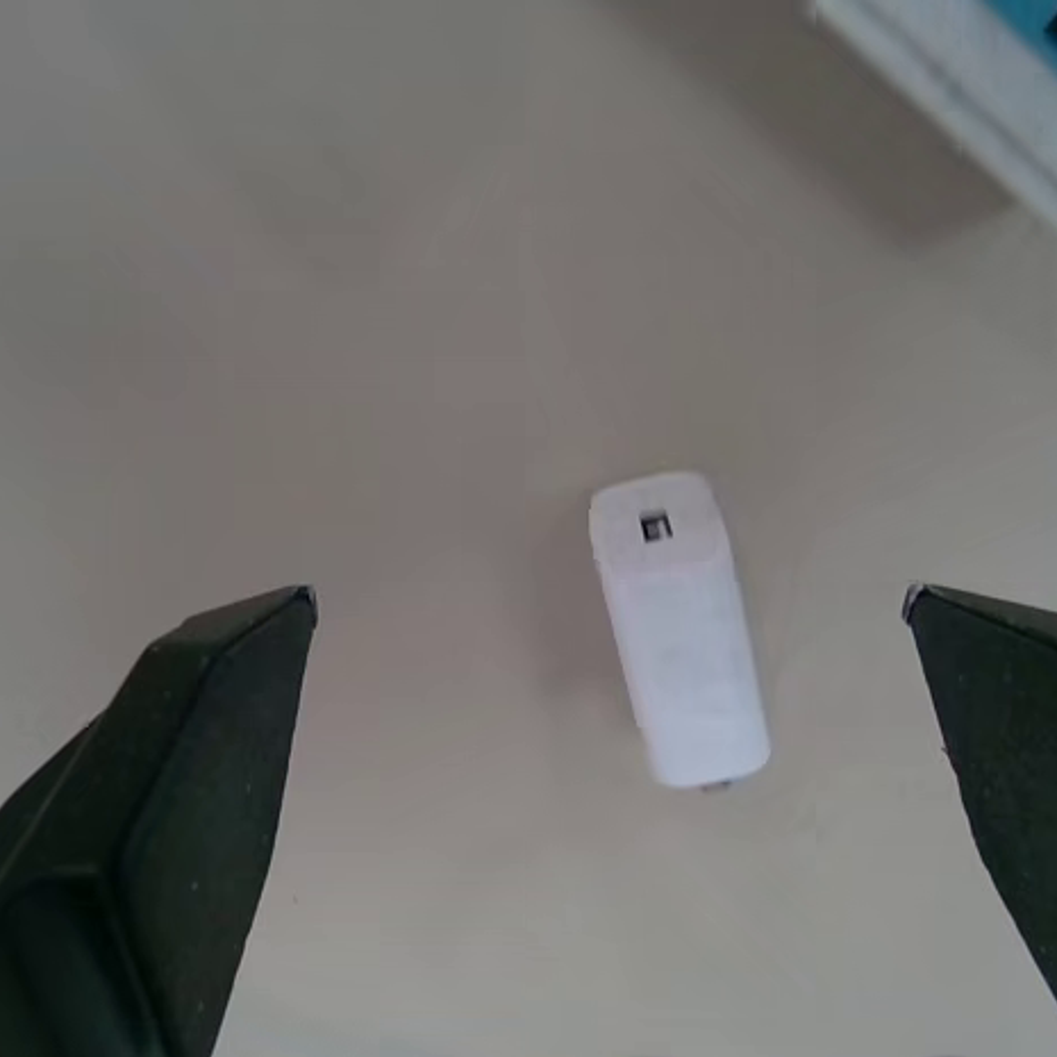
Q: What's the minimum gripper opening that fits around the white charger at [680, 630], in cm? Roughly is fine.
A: 2cm
